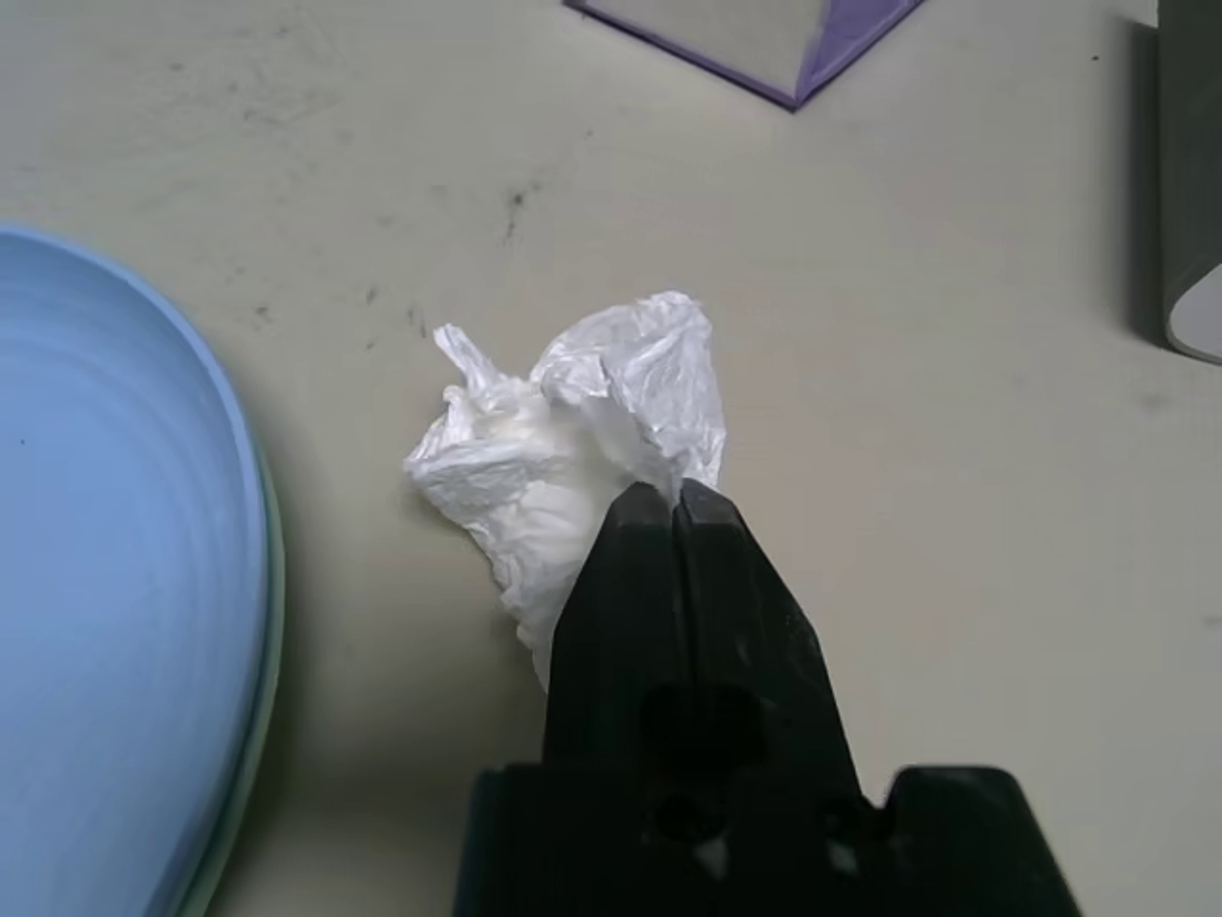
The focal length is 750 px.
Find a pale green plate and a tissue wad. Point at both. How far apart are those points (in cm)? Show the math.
Pale green plate: pixel (245, 767), depth ≈ 11.9 cm
Tissue wad: pixel (575, 430), depth ≈ 12.6 cm
Gap in the image plane ≈ 7.5 cm
Depth gap = 12.6 − 11.9 = 0.7 cm
Distance = √(gap in the image plane² + depth gap²) = √(7.5² + 0.7²) = 7.5 cm
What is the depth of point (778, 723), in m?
0.075
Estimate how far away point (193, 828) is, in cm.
11.4
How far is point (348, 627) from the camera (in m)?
0.146
